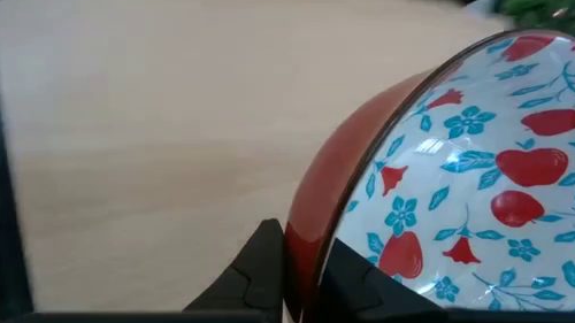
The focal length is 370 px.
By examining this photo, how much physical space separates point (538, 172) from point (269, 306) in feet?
0.42

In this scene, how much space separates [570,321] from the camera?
3.7cm

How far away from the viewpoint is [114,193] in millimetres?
144

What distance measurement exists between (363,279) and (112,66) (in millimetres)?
126

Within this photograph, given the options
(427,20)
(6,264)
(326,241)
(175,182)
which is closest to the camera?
(326,241)

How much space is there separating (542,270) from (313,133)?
11.6cm

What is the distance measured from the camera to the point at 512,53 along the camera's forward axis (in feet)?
0.36

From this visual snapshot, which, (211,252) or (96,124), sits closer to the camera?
(96,124)

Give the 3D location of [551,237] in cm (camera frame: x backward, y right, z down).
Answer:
(-14.4, 9.8, 2.8)

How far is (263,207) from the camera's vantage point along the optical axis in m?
0.19

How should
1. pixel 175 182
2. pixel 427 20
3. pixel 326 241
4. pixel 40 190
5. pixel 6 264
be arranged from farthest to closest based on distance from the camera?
pixel 427 20, pixel 175 182, pixel 40 190, pixel 6 264, pixel 326 241

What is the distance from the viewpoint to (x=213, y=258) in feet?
0.56

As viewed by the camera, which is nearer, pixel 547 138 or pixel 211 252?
pixel 547 138

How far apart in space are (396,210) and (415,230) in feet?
0.04

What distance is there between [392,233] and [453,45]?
21.4 centimetres

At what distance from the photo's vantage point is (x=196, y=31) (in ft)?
0.54

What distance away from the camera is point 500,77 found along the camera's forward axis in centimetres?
12.0

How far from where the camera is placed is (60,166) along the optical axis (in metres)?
0.13

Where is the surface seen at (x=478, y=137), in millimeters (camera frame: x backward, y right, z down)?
(-142, 70, -9)

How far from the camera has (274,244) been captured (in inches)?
3.39

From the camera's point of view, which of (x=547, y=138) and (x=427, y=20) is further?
(x=427, y=20)

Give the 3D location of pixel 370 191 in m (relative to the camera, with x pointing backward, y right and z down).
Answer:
(-0.128, 0.028, 0.010)

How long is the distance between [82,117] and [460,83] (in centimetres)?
13.2
